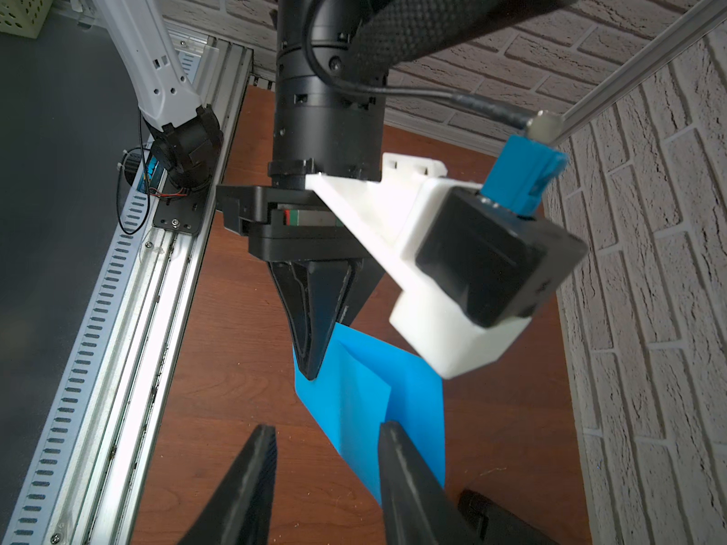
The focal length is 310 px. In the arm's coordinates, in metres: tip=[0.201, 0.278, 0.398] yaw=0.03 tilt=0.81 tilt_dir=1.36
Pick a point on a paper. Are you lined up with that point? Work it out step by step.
Paper: at (349, 405)
Going straight down, the gripper lands at: (266, 388)
Offset right in the image ≈ 0.023 m
Offset up in the image ≈ 0.005 m (as if seen from straight overhead; perspective puts the point's pixel below the landing spot)
Image right, in the arm's axes = (cos(yaw), sin(yaw)) = (cos(0.03), sin(0.03)) = (1.000, 0.030)
Image up, in the arm's axes = (-sin(yaw), cos(yaw)) = (-0.030, 1.000)
Move = offset right × image right + offset up × image up = 0.023 × (1.000, 0.030) + 0.005 × (-0.030, 1.000) = (0.023, 0.006) m
Goal = tip + move = (0.201, 0.278) + (0.023, 0.006) = (0.224, 0.284) m
Distance to move = √(0.023² + 0.006²) = 0.024 m
Lined up (within 0.02 m)? 0.024 ≥ 0.02, so no
